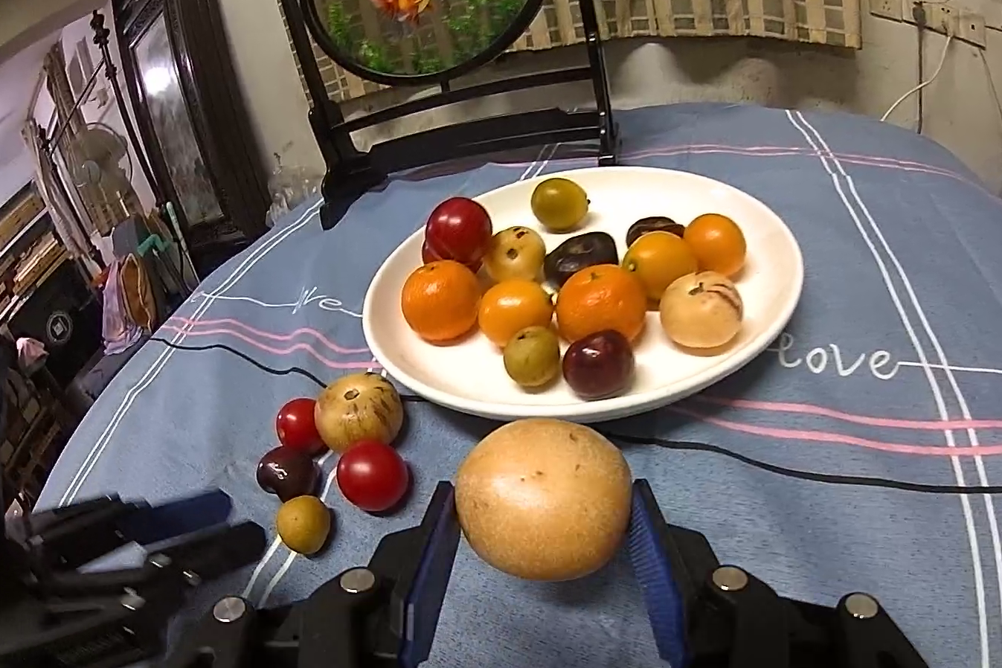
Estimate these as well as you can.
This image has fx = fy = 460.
**Question:** For a 10 cm opening, is the tan fruit located at (541, 489) narrow enough?
**Answer:** Yes

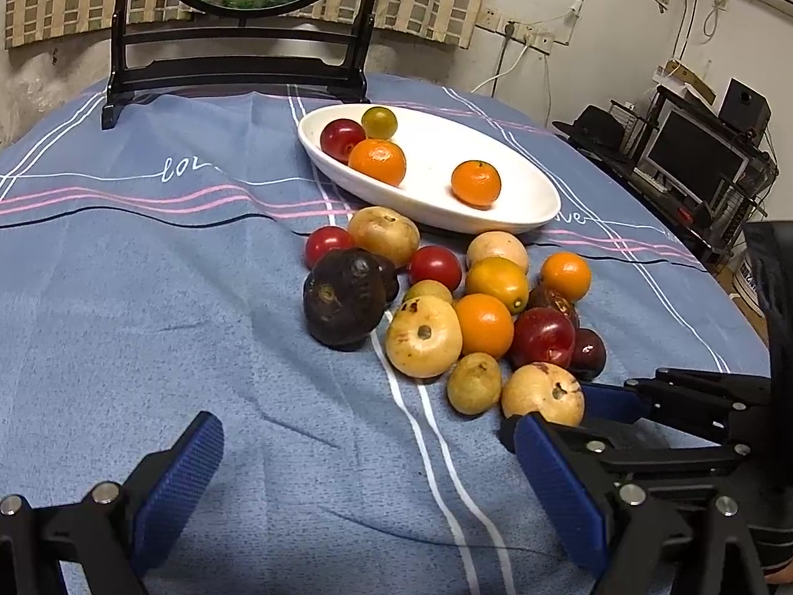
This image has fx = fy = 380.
**Question:** For a 6.2 cm opening, is the dark purple fruit located at (344, 301) narrow enough?
**Answer:** Yes

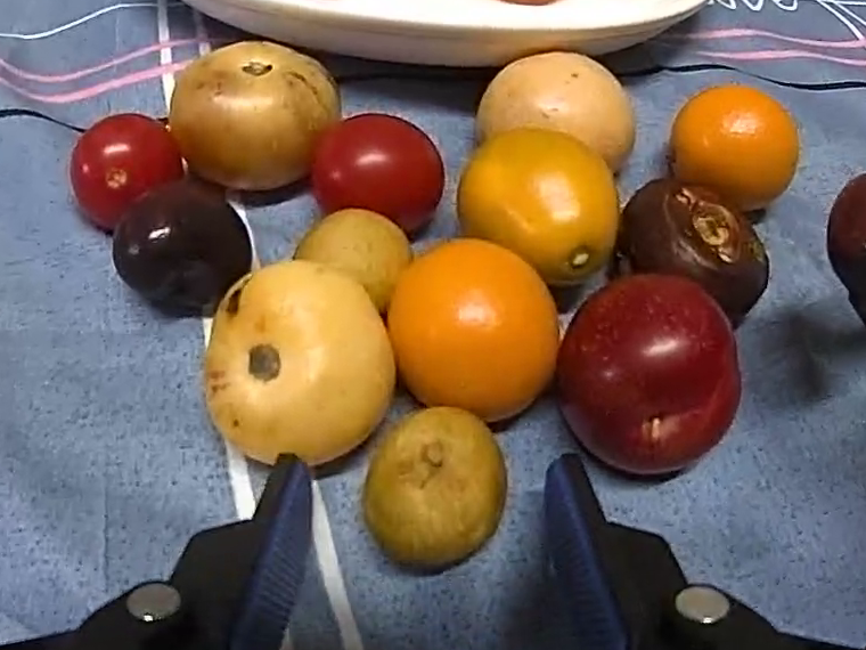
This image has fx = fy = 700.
**Question:** For a 4 cm opening, is the yellow-green fruit located at (434, 492) narrow enough?
**Answer:** Yes

